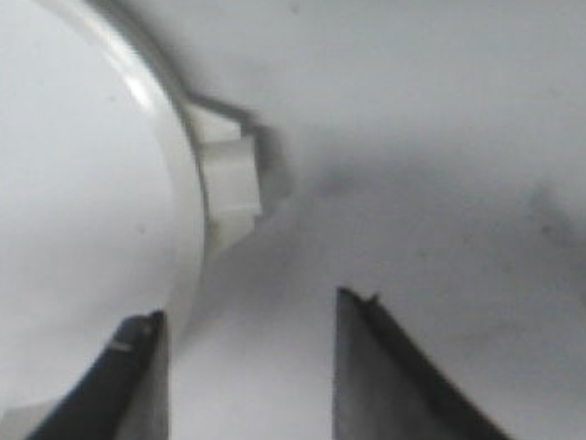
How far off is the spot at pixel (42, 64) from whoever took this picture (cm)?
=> It's about 17.8 cm away.
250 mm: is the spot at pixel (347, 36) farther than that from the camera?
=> nope
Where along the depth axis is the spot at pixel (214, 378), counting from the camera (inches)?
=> I'd estimate 7.8 in.
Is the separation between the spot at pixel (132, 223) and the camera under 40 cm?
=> yep
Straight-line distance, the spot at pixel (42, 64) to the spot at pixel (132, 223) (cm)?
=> They're about 4.1 cm apart.
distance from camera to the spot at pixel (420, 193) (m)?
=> Somewhere near 0.187 m.
